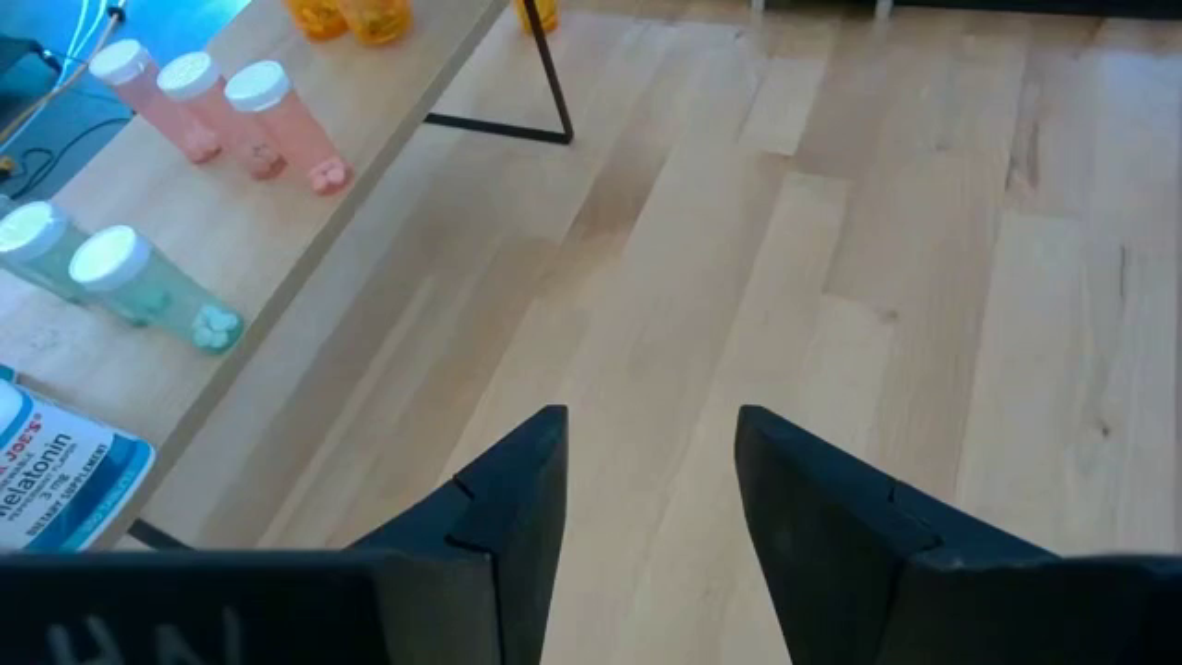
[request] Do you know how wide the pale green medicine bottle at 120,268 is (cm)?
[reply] Roughly 2.6 cm.
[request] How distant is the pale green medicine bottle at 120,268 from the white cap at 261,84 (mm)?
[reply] About 98 mm apart.
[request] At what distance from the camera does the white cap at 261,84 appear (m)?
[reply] Depth: 0.258 m.
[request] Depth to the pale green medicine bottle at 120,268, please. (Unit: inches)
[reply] Maybe 8.6 in.
